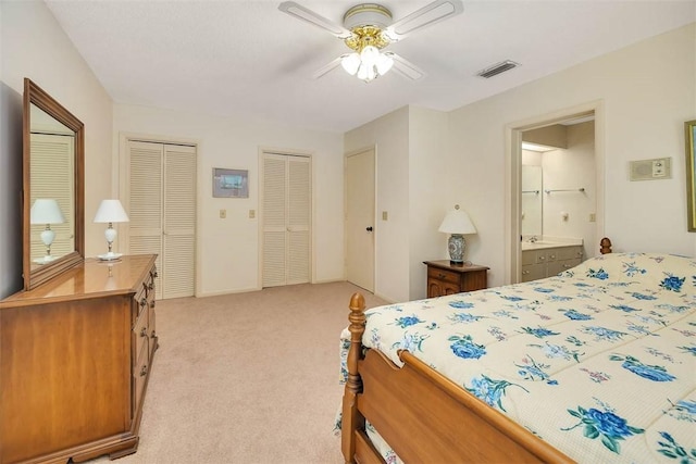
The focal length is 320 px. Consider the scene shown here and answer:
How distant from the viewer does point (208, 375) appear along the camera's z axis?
226cm

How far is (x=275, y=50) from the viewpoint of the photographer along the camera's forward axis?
2.42 m

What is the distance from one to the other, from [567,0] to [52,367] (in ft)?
10.6

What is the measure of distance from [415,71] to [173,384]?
2743 mm

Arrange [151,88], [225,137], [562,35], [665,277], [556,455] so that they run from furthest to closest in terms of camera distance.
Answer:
[225,137]
[151,88]
[562,35]
[665,277]
[556,455]

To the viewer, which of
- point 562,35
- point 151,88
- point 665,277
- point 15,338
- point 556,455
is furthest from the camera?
point 151,88

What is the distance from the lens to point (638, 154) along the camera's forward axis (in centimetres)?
230

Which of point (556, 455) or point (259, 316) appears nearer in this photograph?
point (556, 455)

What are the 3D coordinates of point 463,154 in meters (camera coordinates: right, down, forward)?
(1.34, -0.90, 3.70)

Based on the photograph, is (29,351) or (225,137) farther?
(225,137)

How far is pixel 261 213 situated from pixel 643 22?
4140mm

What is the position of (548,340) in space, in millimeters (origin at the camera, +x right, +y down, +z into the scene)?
(700, 379, 1112)

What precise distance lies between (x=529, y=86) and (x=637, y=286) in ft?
6.59

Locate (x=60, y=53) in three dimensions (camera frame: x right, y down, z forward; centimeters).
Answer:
(-191, -118, 212)

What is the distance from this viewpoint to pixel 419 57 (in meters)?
2.51

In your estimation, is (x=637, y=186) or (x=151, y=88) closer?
(x=637, y=186)

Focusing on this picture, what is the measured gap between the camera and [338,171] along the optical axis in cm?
507

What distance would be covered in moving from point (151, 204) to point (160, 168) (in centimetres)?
46

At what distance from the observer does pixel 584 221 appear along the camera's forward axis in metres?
3.97

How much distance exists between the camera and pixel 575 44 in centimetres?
232

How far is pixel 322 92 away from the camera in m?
3.31

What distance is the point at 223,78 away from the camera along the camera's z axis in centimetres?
299

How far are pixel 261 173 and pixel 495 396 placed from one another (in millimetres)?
4204
